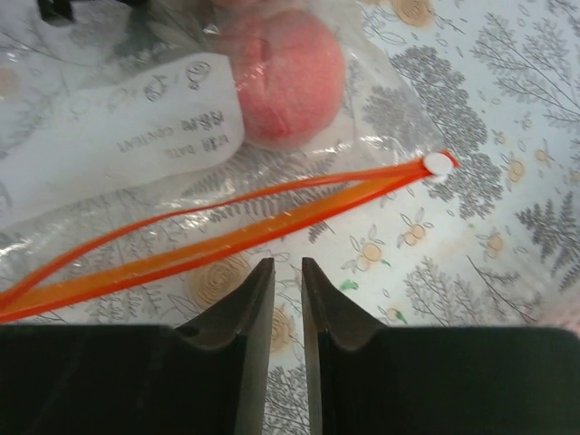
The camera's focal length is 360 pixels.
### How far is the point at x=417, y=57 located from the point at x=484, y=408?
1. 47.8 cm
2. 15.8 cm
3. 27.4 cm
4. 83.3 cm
3

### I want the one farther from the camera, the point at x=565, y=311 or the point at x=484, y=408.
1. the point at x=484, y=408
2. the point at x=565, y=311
2

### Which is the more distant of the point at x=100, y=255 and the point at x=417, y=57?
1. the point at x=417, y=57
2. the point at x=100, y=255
1

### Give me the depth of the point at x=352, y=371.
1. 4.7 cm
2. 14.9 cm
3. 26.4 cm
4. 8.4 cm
1

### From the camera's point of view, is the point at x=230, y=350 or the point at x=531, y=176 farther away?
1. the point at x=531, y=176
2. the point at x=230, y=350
1

